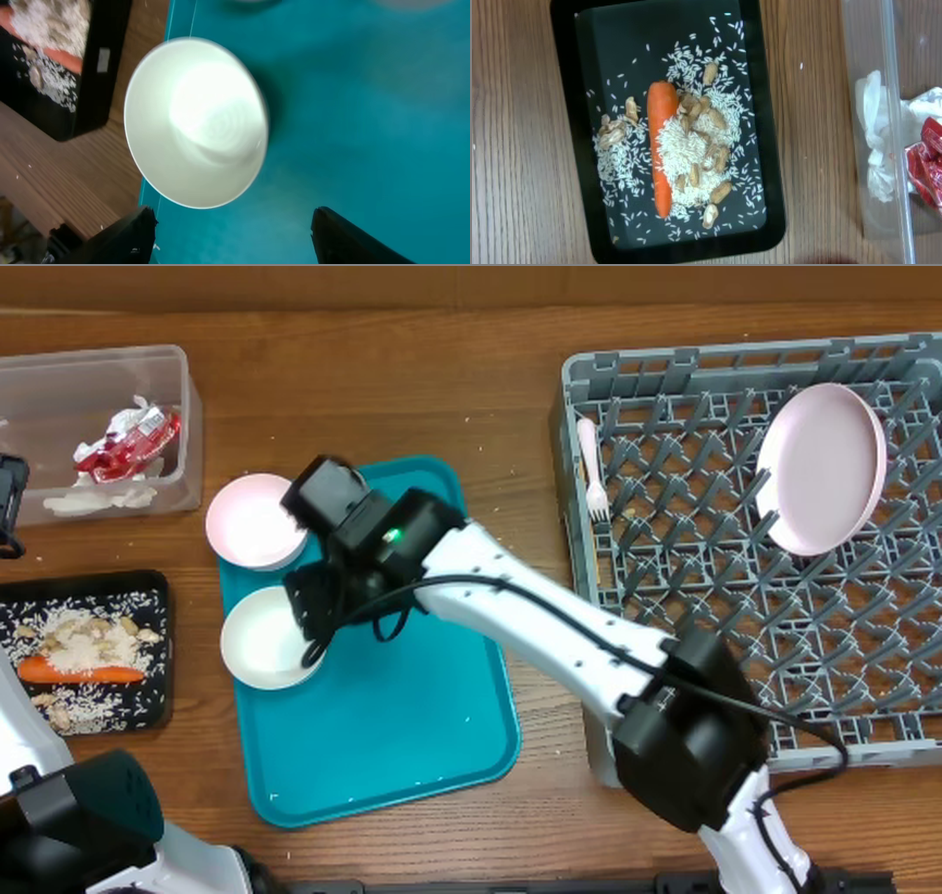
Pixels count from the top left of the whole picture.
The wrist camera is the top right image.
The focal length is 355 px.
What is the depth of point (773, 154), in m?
0.36
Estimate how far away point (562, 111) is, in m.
0.36
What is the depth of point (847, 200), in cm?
37.4
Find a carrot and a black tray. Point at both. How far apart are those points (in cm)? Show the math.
Carrot: at (662, 109), depth ≈ 33.0 cm
Black tray: at (581, 142), depth ≈ 35.6 cm
Offset in the image plane ≈ 8.8 cm
Depth offset = 35.6 − 33.0 = 2.6 cm
Distance = √(offset in the image plane² + depth offset²) = √(8.8² + 2.6²) = 9.2 cm
